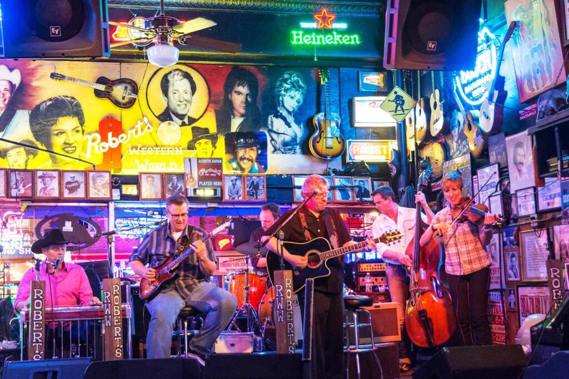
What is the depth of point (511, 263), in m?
7.45
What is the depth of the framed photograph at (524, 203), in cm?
717.6
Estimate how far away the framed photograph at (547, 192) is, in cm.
675.8
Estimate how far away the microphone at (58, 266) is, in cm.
615.2
